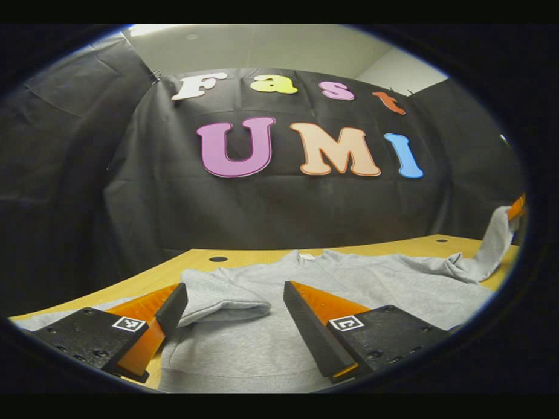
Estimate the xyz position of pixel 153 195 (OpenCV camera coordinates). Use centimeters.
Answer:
(-45.5, -6.0, 59.2)

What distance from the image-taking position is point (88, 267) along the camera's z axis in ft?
1.273

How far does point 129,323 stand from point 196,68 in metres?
1.138

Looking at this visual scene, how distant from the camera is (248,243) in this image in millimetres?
647

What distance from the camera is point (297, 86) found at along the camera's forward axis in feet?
2.331

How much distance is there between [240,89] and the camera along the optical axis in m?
0.662

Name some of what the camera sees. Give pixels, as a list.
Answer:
- garment [335, 281]

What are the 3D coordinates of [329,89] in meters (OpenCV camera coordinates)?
(0.276, -0.643, 0.737)

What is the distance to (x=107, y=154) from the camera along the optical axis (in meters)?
0.486

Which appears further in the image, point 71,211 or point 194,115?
point 194,115

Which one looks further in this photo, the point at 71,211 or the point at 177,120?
the point at 177,120

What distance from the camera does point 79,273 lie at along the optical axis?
1.100 ft

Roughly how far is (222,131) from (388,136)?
71.7 cm

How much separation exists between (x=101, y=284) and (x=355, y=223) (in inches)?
39.73

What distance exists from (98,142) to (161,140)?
0.259m

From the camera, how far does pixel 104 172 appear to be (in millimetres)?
492

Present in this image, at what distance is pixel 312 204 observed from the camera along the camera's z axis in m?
0.672
